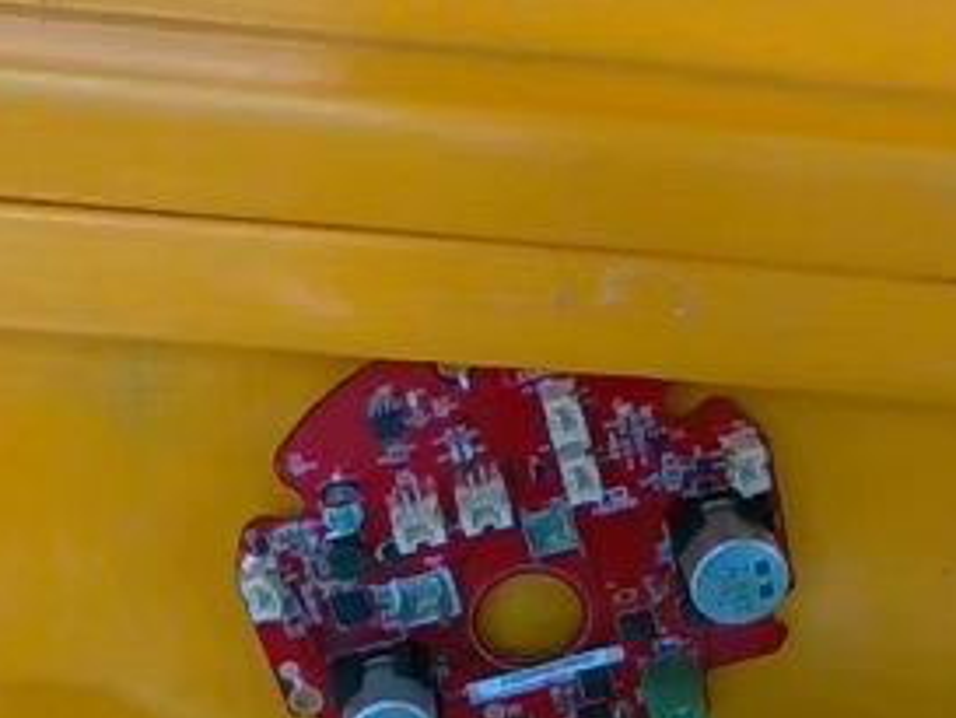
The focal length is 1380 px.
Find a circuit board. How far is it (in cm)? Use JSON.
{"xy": [404, 516], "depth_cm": 22.5}
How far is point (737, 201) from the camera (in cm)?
16.0
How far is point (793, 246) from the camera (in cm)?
16.2
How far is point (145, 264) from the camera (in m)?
0.160
